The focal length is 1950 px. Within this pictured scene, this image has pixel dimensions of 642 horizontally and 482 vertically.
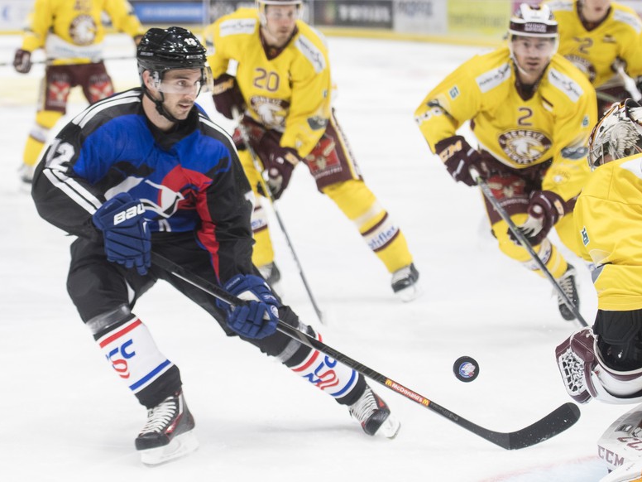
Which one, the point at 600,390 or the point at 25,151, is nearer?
the point at 600,390

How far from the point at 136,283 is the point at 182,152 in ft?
1.29

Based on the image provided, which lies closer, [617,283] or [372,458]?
[617,283]

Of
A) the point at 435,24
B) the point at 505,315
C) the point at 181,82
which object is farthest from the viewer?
the point at 435,24

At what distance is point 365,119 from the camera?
16.0 metres

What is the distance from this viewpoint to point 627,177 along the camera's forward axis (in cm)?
360

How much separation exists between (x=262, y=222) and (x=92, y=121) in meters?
3.01

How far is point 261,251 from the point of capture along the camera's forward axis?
8.07m

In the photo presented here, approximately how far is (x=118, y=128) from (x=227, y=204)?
0.38 metres

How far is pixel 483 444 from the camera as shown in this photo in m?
5.17

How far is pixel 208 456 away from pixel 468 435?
723mm

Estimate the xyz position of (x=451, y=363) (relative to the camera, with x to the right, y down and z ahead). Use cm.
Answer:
(44, 41, 652)

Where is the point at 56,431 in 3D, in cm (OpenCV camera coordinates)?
(-74, 53, 544)

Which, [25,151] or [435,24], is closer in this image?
[25,151]

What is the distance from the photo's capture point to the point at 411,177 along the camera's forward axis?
1222 cm

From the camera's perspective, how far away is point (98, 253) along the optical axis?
16.6ft

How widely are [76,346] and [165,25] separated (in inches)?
934

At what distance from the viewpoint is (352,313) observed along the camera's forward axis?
7.75 m

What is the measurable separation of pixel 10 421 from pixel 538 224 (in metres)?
2.22

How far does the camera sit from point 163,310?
25.2 feet

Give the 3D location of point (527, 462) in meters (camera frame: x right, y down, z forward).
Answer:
(0.52, 0.56, 4.92)

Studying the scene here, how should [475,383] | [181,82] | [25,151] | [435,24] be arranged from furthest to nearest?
[435,24]
[25,151]
[475,383]
[181,82]

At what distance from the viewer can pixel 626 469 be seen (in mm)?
3603
